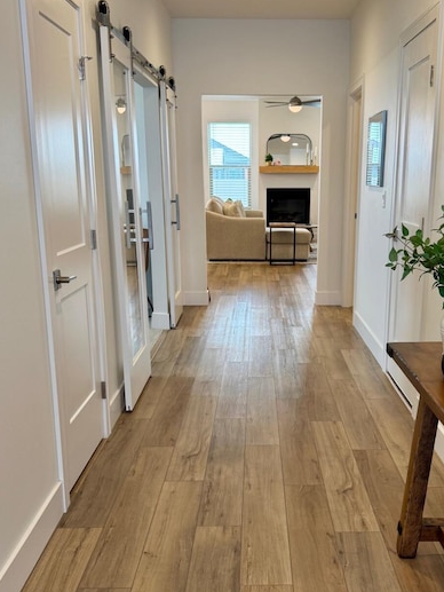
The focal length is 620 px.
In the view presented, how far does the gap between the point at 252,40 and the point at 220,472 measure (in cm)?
453

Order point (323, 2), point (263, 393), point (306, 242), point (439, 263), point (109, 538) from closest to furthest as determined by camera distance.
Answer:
point (439, 263) < point (109, 538) < point (263, 393) < point (323, 2) < point (306, 242)

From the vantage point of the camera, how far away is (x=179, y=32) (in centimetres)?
603

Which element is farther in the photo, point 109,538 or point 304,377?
point 304,377

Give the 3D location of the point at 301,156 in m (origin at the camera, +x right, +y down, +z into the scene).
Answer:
(1.52, -2.63, 11.99)

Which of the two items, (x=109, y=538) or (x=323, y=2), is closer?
(x=109, y=538)

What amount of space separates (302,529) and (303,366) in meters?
2.09

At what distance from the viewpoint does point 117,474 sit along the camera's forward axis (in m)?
2.81

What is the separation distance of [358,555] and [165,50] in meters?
4.66

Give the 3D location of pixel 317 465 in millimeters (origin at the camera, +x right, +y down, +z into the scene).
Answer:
(447, 793, 2847)

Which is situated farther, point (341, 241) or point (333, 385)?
point (341, 241)

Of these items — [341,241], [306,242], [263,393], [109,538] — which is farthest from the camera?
[306,242]

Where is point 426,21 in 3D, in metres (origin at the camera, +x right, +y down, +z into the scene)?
(1.03, -1.38, 3.20)

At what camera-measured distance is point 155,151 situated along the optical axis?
5211mm

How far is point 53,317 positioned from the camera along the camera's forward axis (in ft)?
7.85

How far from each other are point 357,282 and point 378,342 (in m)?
1.07

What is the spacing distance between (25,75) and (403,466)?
7.29ft

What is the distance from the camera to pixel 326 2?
17.3 ft

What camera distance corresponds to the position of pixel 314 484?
266 cm

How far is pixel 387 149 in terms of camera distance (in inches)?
167

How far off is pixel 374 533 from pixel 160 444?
48.5 inches

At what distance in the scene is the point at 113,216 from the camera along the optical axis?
3.39m

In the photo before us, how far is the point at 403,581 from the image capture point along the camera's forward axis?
78.4 inches
